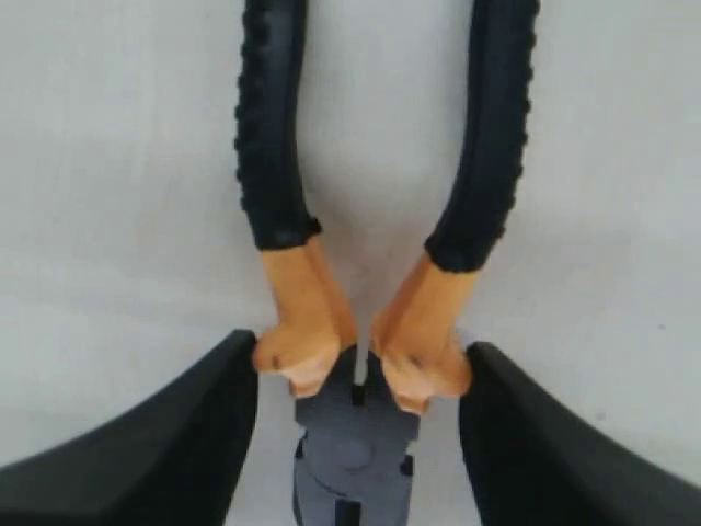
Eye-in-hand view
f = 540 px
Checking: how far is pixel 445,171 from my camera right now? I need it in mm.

124 mm

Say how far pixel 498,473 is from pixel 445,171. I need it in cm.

6.4 cm

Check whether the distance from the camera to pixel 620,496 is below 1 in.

no

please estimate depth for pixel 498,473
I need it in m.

0.094 m

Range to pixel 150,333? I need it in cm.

13.5 cm

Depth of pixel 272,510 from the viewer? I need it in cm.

15.4 cm

